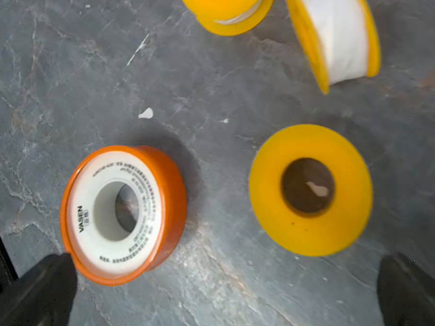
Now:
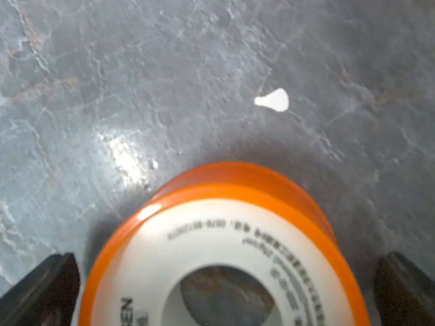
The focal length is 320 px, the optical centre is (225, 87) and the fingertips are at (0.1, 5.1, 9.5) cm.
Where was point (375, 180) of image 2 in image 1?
[194, 139]
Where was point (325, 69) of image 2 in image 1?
[166, 94]
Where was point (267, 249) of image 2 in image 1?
[129, 170]
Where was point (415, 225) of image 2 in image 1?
[214, 156]
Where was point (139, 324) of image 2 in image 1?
[85, 216]
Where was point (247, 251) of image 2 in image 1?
[122, 173]
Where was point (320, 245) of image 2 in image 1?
[146, 162]
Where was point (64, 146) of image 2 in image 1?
[61, 159]
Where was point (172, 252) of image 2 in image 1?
[94, 181]
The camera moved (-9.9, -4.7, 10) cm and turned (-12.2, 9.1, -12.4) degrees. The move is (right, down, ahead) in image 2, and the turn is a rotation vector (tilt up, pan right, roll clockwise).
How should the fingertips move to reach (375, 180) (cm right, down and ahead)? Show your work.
In image 1: (194, 139)
Lens distortion: small
With the camera's turn undone = (194, 139) rotated by (12.2, -9.1, 12.4) degrees = (139, 58)
Shift in x = 139 - 375 = -236 px
Pixels from centre = 139 - 225 = -86 px
Depth = (focal length * move right - pixels from centre * move ahead) / shift = (320 * (-9.9) - (-86) * 10) / (-236) = (-3168 - (-860)) / (-236) = -2308 / (-236) = 9.8 cm
Right of the camera ≈ 4.6 cm
Down from the camera ≈ 2.6 cm
Offset = (right, down, depth) - fingertips = (4.6, 2.6, 9.8) - (0.1, 5.1, 9.5) = (4.5, -2.5, 0.3) cm
Between the fingers? no
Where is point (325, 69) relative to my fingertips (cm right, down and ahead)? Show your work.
In image 1: (166, 94)
Lens distortion: small
With the camera's turn undone = (166, 94) rotated by (12.2, -9.1, 12.4) degrees = (117, 5)
Shift in x = 117 - 325 = -208 px
Pixels from centre = 117 - 225 = -108 px
Depth = (focal length * move right - pixels from centre * move ahead) / shift = (320 * (-9.9) - (-108) * 10) / (-208) = (-3168 - (-1080)) / (-208) = -2088 / (-208) = 10.0 cm
Right of the camera = (x - centre x) * depth / focal length = (325 - 225) * 10.0 / 320 = 3.1 cm
Down from the camera = (y - centre y) * depth / focal length = (69 - 87) * 10.0 / 320 = -0.6 cm
Offset = (right, down, depth) - fingertips = (3.1, -0.6, 10.0) - (0.1, 5.1, 9.5) = (3.0, -5.7, 0.5) cm
Between the fingers? no
